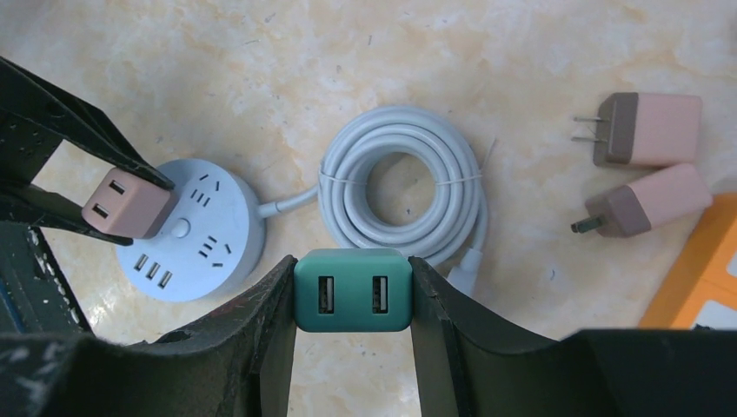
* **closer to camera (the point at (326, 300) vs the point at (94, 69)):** The point at (326, 300)
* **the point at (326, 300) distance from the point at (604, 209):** 173 millimeters
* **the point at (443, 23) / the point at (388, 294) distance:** 222 millimeters
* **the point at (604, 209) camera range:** 210 millimeters
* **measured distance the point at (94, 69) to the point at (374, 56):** 281 millimeters
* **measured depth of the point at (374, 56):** 281 millimeters
